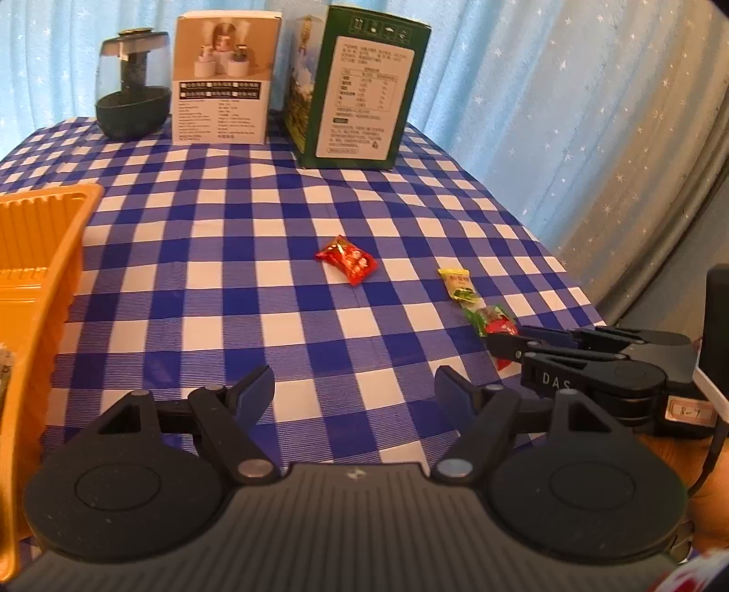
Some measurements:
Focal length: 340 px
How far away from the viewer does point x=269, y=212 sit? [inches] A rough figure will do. 13 inches
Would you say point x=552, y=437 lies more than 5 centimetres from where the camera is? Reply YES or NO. YES
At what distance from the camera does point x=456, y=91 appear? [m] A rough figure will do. 0.66 metres
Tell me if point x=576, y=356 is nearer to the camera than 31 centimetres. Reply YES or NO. YES
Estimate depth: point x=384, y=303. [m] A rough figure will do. 0.27 metres
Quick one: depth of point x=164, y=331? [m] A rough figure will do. 0.21 metres
